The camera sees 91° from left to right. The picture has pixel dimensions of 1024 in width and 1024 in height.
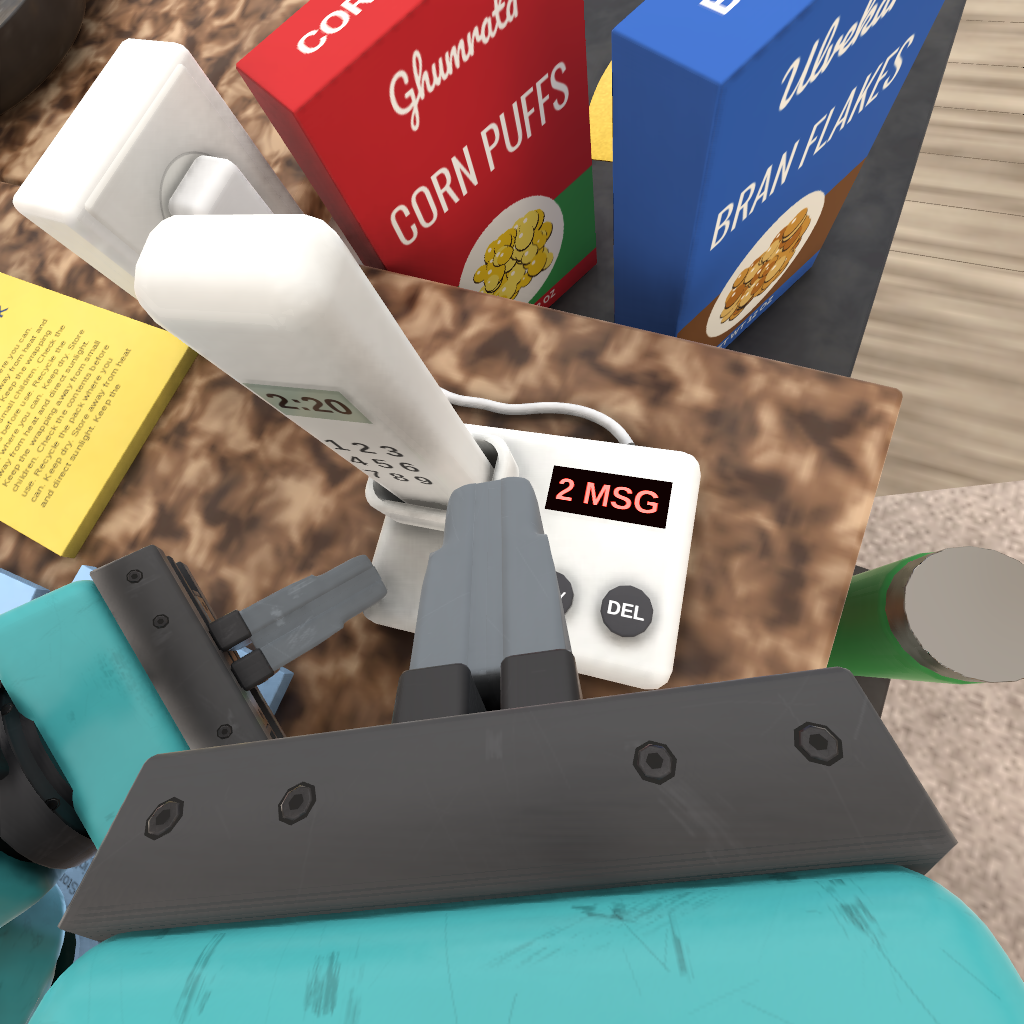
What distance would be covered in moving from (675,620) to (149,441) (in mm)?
346

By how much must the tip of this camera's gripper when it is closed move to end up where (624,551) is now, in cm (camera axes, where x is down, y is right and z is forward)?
(1.1, 5.2, 9.3)

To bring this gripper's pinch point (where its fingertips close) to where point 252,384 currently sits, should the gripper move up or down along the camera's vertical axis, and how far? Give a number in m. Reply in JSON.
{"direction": "up", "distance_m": 0.039}

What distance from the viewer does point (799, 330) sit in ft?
1.458

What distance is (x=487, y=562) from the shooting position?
0.098 metres

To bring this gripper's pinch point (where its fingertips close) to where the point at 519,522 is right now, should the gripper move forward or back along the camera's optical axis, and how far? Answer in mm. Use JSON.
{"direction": "back", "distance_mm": 27}

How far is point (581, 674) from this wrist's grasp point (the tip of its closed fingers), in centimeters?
13.7

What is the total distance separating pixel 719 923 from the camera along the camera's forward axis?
1.79 inches

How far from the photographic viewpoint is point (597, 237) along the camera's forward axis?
0.513 m

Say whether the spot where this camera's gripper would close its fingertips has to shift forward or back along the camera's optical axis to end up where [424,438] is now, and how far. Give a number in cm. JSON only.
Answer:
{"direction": "forward", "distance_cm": 2.3}

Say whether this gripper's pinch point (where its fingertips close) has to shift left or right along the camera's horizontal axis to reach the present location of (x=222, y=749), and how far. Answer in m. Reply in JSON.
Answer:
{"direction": "left", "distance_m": 0.038}

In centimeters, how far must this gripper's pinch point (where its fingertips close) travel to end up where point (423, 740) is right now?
7.1

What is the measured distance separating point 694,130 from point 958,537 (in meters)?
1.160

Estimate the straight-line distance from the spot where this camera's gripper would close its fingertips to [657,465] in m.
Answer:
0.125

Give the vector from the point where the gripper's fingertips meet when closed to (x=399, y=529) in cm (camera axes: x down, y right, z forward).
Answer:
(0.2, -5.4, 11.8)

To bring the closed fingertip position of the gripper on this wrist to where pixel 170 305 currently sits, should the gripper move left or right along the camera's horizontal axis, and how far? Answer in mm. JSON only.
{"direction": "left", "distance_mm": 67}

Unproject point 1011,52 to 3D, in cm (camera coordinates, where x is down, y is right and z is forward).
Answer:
(-116.7, 126.9, 128.2)

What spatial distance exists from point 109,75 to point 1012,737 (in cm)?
141.8

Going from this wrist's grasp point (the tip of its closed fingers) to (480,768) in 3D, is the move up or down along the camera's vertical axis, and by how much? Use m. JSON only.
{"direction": "down", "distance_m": 0.024}

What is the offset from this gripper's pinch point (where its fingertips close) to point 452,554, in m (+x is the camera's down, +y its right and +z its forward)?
(0.002, -0.010, -0.031)
